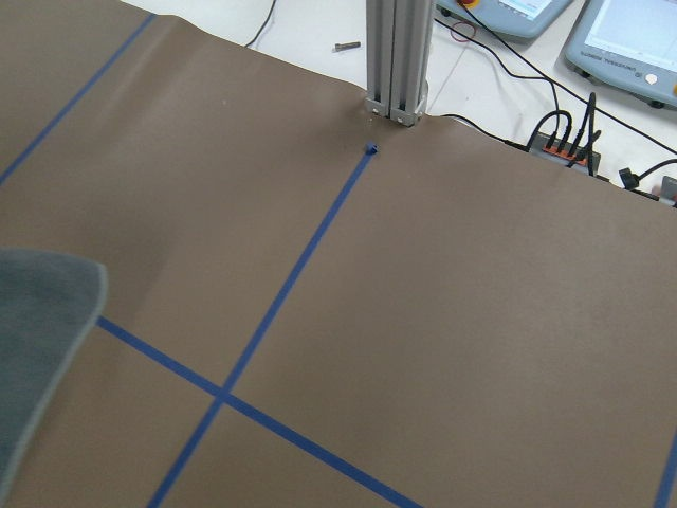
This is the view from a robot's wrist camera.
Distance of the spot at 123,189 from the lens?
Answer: 594 millimeters
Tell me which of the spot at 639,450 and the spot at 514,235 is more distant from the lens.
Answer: the spot at 514,235
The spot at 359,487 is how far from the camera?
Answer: 443 millimeters
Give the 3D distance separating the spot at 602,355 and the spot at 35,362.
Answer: 573 millimeters
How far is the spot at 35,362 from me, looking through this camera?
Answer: 507 millimeters
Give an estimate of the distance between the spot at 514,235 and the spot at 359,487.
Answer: 302 millimeters
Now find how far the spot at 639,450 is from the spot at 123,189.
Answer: 611 millimeters
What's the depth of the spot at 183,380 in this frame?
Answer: 494 millimeters
